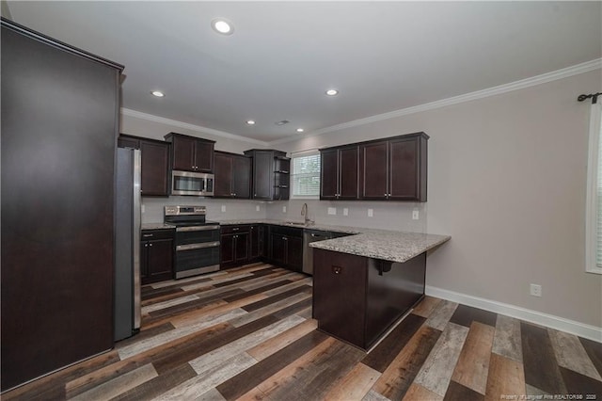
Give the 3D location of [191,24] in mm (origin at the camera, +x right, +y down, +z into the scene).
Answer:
(-901, -1450, 1998)

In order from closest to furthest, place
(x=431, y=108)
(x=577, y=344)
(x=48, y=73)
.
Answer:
(x=48, y=73), (x=577, y=344), (x=431, y=108)

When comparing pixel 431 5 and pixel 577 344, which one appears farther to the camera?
pixel 577 344

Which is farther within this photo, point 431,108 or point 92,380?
point 431,108

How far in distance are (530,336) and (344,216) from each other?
2.75m

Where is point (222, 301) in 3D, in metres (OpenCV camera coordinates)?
(-1.01, 1.30, 3.13)

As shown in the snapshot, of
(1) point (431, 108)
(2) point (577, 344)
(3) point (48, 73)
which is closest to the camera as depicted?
(3) point (48, 73)

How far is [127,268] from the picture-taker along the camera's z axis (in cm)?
226

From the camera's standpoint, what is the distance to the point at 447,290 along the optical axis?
335 cm

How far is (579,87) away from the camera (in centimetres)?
253

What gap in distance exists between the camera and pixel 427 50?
7.46ft

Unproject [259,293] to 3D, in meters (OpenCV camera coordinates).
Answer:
(-0.59, 1.31, 3.44)

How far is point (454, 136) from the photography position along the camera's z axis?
10.9 feet

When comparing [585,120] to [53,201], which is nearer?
[53,201]

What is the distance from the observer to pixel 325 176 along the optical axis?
4.33 meters

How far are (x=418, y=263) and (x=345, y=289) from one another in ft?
4.89

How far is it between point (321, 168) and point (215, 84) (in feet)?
7.07

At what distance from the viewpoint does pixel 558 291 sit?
261cm

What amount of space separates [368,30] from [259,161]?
367 cm

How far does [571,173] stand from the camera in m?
2.55

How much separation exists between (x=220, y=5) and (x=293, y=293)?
10.8ft

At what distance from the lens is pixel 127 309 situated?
7.46 feet

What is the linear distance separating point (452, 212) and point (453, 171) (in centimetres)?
55
